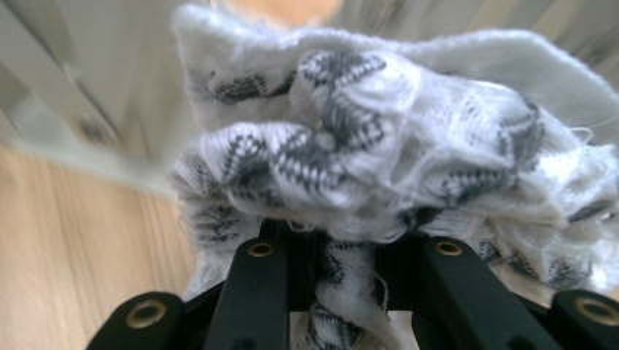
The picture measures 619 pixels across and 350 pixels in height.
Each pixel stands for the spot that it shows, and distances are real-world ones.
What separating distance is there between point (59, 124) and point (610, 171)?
18.4cm

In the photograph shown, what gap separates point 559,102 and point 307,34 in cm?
5.9

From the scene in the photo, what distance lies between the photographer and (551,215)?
70mm

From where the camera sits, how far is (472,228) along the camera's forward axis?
86 millimetres

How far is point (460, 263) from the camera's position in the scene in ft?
0.214

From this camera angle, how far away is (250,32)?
0.200 ft

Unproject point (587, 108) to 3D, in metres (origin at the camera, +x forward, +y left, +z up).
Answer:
(0.070, -0.062, 0.015)

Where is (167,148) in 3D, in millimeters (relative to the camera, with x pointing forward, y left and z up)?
(128, 57, 11)

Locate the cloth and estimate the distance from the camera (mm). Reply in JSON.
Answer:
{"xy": [380, 146], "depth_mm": 58}

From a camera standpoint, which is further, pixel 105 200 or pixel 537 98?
pixel 105 200

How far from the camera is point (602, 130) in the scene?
0.238 ft

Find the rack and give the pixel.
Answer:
[81,88]

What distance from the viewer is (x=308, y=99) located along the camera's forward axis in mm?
61

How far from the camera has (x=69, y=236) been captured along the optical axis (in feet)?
0.361

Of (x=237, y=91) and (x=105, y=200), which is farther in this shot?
(x=105, y=200)

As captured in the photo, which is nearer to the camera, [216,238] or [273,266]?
[273,266]

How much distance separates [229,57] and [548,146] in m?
0.067

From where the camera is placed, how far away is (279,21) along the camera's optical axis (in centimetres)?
20.2
